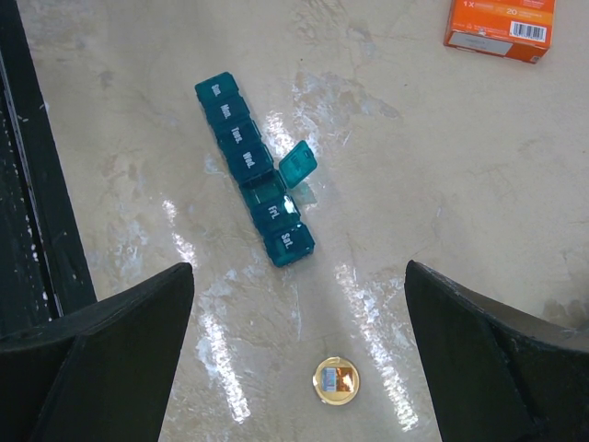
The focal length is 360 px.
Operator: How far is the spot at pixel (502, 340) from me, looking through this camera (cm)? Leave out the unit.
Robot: 7.7
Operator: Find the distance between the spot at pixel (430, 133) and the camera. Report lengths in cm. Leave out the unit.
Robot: 36.1
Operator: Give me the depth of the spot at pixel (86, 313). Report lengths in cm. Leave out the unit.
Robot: 9.0
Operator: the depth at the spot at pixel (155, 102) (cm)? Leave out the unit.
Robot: 38.0
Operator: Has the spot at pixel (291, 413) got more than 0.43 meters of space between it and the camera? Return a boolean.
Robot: false
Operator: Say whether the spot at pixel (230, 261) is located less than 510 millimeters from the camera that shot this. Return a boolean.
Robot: true
